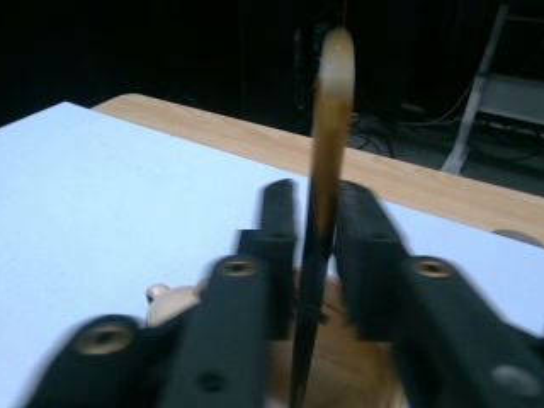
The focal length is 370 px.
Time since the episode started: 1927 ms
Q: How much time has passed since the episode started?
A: 1927 ms
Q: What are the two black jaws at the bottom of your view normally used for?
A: gripping and holding objects
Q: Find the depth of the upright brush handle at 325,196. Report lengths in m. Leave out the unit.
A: 0.094
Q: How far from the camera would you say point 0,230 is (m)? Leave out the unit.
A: 0.303
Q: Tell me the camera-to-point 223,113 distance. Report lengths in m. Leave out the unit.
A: 1.509
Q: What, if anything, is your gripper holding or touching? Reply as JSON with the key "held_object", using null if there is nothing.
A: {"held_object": "long thin upright stick with a pale tip"}
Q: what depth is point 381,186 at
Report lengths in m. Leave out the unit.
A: 0.345
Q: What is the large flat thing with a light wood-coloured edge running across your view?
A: It is a table or desk, with a pale covering on top.
